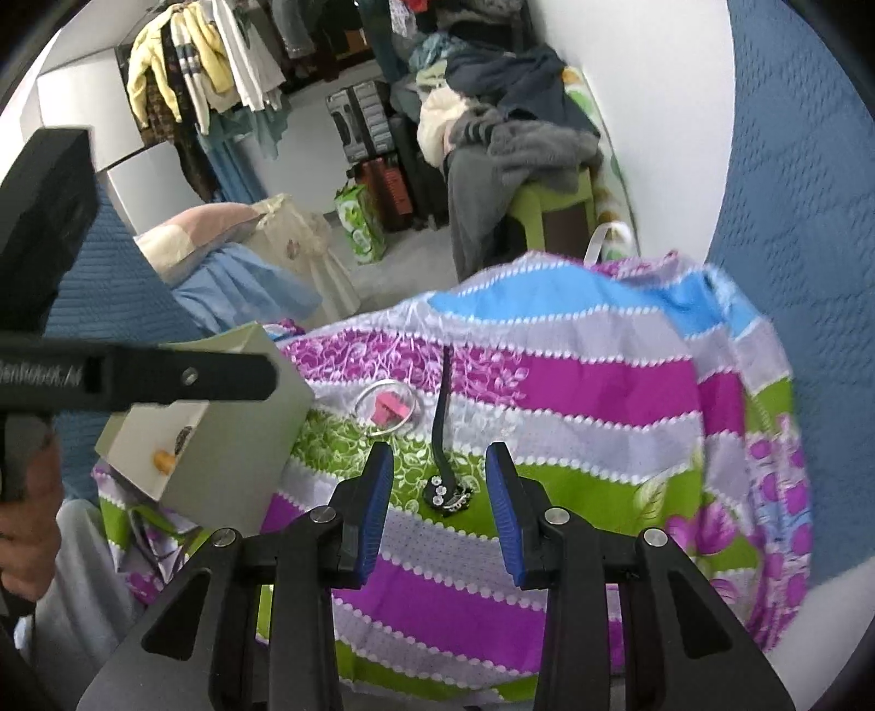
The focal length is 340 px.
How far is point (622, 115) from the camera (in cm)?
51.0
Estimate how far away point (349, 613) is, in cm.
18.1
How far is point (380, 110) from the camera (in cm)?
120.8
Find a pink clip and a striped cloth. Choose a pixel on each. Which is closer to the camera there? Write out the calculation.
Pink clip: at (390, 408), depth ≈ 29.0 cm
Striped cloth: at (633, 386), depth ≈ 25.5 cm
Compare the depths: 25.5 < 29.0
Answer: striped cloth
